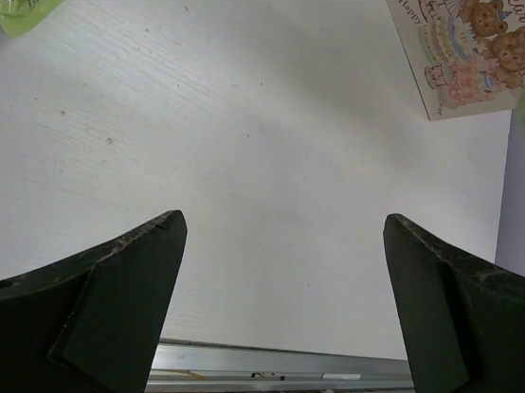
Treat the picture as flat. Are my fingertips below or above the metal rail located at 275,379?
above
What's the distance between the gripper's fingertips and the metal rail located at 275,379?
304 mm
